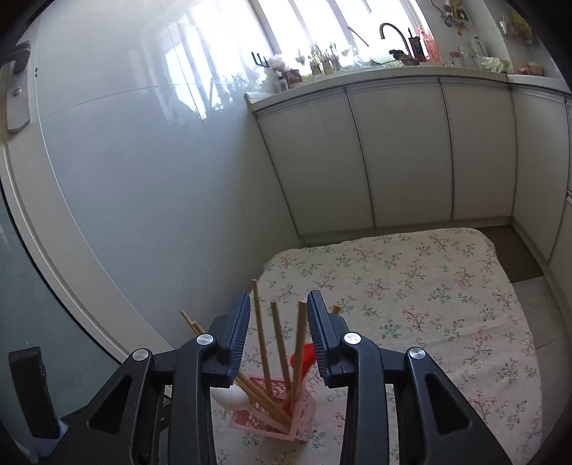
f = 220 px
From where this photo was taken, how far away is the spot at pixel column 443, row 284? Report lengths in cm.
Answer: 34.2 centimetres.
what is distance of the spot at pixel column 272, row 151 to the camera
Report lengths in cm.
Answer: 93.7 centimetres.
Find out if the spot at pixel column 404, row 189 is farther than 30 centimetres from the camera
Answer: Yes.
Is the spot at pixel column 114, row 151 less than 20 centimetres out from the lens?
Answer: No.
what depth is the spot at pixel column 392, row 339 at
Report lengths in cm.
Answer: 30.8 centimetres.
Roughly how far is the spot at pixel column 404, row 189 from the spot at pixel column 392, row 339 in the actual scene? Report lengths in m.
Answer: 0.734 metres.
